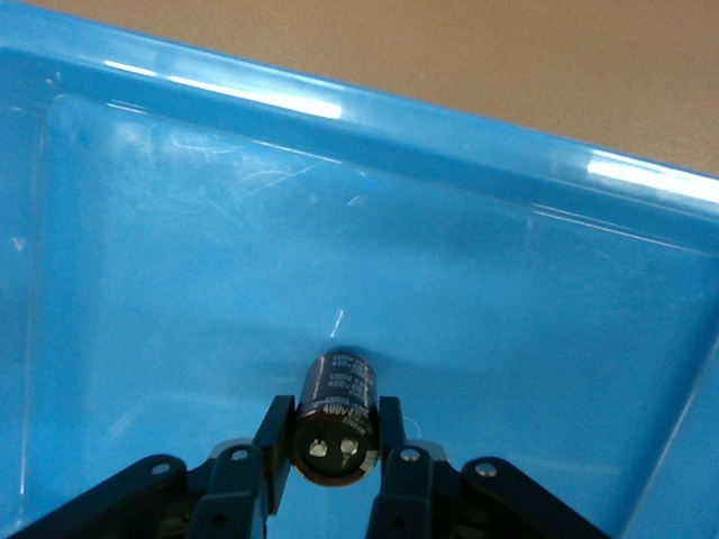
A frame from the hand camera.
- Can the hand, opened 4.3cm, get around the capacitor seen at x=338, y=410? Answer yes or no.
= Yes
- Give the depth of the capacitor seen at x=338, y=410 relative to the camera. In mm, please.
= 135
